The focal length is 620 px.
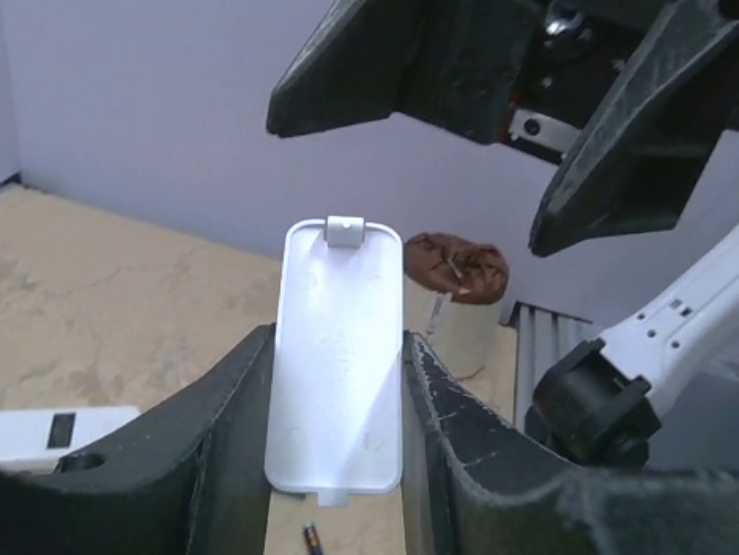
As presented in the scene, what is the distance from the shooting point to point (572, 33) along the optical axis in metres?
0.20

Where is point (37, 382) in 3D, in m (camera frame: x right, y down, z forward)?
(-0.301, 0.095, 0.559)

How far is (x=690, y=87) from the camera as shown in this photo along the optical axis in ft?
0.53

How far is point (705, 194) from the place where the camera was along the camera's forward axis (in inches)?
26.85

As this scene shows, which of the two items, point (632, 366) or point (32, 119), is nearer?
point (632, 366)

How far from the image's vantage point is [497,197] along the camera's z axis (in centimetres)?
73.8

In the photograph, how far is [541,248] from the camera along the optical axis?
5.49 inches

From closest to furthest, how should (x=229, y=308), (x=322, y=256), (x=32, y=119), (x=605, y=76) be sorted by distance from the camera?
(x=322, y=256) → (x=605, y=76) → (x=229, y=308) → (x=32, y=119)

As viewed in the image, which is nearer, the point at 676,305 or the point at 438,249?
the point at 676,305

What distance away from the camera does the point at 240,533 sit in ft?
0.36

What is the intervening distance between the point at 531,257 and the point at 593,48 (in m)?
0.58

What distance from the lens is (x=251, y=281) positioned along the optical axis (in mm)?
750

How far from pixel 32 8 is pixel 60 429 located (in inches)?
22.25

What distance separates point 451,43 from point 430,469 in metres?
0.17

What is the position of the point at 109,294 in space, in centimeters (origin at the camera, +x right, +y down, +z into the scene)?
(-28.8, 1.8, 68.1)

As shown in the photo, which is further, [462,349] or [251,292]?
[251,292]

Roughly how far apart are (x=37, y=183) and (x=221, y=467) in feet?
3.10

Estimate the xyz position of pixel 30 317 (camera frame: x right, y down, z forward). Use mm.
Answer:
(-347, 41, 629)

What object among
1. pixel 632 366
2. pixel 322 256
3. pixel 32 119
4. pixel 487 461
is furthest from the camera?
pixel 32 119

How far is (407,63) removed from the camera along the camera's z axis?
0.699 ft

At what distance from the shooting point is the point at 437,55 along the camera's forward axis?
0.21m

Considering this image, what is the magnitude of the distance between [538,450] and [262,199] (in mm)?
758

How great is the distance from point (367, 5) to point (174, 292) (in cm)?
58.2
